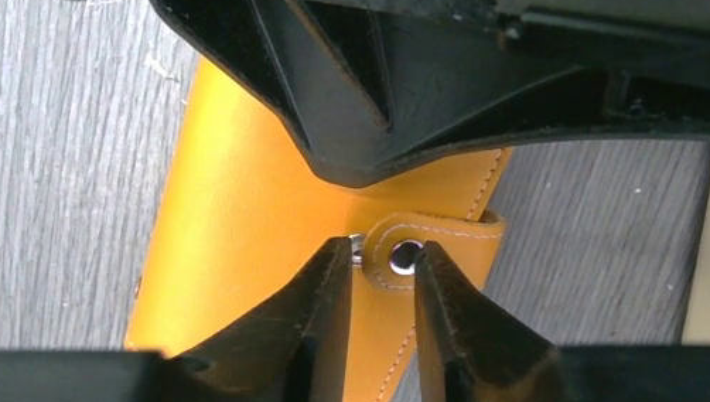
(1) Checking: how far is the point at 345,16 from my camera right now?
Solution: From the viewpoint of this photo, the point at 345,16 is 8.5 centimetres away.
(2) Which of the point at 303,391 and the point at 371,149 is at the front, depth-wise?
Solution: Between the point at 303,391 and the point at 371,149, the one that comes first in depth is the point at 303,391.
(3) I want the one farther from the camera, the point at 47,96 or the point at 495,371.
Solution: When the point at 47,96 and the point at 495,371 are compared by camera distance, the farther is the point at 47,96.
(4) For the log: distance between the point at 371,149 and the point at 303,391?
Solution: The point at 371,149 and the point at 303,391 sit about 5.8 centimetres from each other.
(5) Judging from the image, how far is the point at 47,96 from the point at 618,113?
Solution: The point at 47,96 and the point at 618,113 are 14.6 centimetres apart.
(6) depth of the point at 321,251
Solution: The camera's distance to the point at 321,251 comes out to 13.3 centimetres.
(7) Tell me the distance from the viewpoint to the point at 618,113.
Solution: In this image, the depth of the point at 618,113 is roughly 7.0 centimetres.
